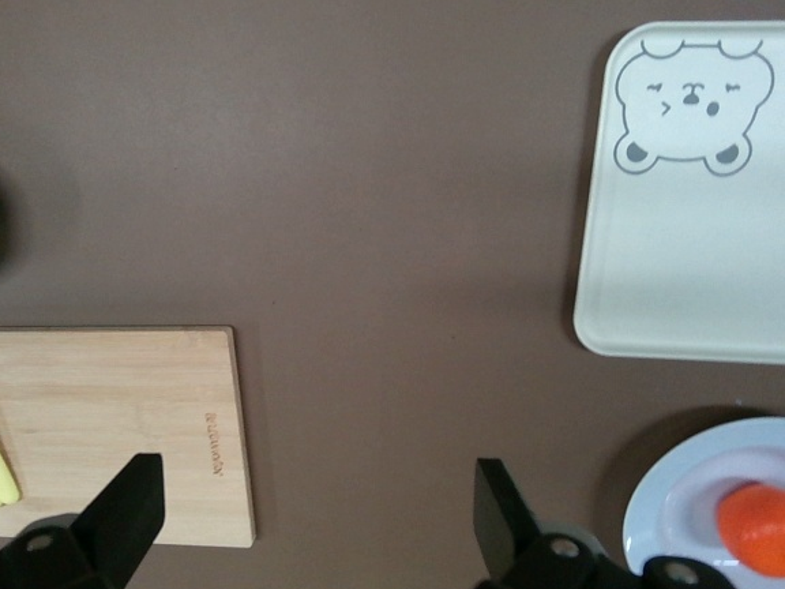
In the gripper's own frame, what's the up/down move from the current aim to the plate located at 683,248?
Answer: 7cm up.
Is the plate located at 683,248 further left than the gripper is? Return a boolean.
Answer: False
Project the fingertip-to-plate located at 683,248 vector onto the approach axis: how long is it?
Answer: Approx. 28cm.
